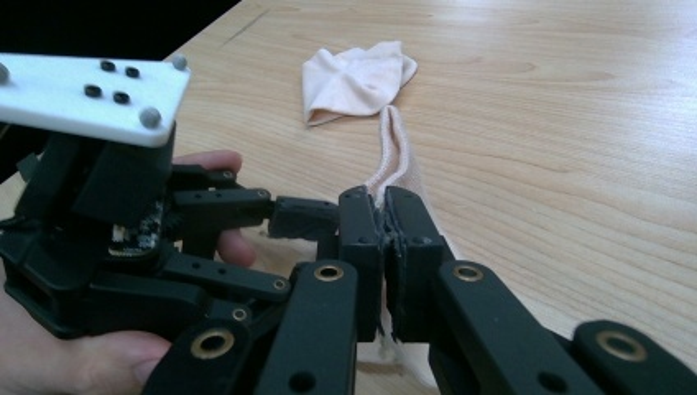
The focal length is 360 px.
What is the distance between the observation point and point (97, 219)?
12.2 cm

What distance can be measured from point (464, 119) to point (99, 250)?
0.746 ft

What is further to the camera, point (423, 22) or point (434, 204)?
point (423, 22)

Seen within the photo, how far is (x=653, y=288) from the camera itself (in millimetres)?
159

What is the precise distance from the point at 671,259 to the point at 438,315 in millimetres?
158

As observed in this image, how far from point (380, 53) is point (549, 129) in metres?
0.143

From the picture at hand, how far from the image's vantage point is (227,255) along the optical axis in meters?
0.180

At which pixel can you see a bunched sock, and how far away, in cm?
(357, 74), 29.1 cm

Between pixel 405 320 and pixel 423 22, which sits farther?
pixel 423 22

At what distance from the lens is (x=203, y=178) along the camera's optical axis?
0.175 m

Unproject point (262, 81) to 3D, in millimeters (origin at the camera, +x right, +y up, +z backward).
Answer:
(-86, 119, -361)

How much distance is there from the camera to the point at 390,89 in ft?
0.895

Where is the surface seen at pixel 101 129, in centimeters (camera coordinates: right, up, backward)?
(-7.2, 2.0, -10.3)

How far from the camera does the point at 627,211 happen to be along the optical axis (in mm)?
183

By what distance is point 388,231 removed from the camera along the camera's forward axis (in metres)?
0.092

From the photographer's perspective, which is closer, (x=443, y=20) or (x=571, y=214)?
(x=571, y=214)

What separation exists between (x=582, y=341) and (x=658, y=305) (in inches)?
5.56

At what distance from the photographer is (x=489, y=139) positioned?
0.237 metres
